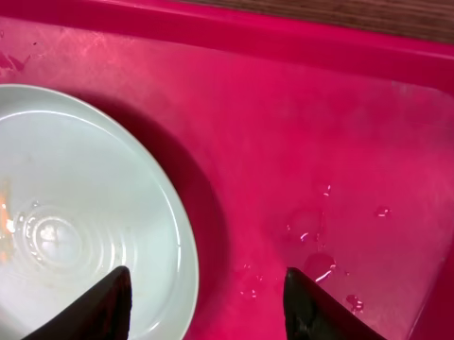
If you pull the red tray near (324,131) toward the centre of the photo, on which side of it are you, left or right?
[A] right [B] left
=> B
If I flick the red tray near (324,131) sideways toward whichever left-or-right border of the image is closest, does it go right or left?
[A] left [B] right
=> B
